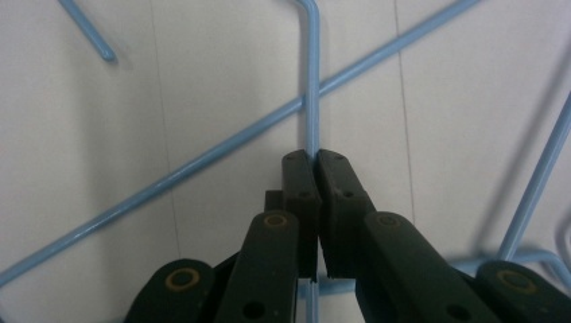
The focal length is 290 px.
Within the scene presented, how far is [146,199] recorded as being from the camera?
11.1 centimetres

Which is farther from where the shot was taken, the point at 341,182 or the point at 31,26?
the point at 31,26

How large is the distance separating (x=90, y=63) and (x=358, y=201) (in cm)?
10.8

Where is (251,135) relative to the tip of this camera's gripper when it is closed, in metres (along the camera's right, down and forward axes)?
(-0.022, -0.016, -0.002)

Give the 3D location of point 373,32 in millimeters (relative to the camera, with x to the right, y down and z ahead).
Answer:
(34, -49, 111)

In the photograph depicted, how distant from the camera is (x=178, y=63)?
10.9 centimetres

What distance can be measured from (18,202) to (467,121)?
0.573ft

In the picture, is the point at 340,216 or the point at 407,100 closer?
the point at 340,216

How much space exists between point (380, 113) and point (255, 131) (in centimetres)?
4.8

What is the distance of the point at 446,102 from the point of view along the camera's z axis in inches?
4.43

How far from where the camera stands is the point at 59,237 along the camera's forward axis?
0.363ft

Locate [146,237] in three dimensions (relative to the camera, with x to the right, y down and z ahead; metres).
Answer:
(-0.053, 0.029, 0.112)

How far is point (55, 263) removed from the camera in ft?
0.365

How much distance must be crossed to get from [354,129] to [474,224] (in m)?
0.061

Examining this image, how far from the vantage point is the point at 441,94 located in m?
0.112

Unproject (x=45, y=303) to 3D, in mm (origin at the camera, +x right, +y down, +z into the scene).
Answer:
(-92, 55, 112)

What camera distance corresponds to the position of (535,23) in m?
0.112

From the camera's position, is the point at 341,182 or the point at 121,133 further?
the point at 121,133

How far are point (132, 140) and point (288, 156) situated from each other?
0.200 feet

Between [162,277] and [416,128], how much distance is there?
0.100 metres

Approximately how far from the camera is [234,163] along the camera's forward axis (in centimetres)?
11.1

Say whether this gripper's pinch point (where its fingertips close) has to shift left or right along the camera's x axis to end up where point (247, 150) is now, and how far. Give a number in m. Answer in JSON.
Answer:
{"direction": "left", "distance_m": 0.023}

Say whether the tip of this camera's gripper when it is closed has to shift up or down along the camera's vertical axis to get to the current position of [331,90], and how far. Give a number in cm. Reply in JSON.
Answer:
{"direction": "up", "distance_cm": 3.3}

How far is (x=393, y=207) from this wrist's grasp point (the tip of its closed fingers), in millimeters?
36

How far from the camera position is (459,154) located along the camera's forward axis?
11.4cm
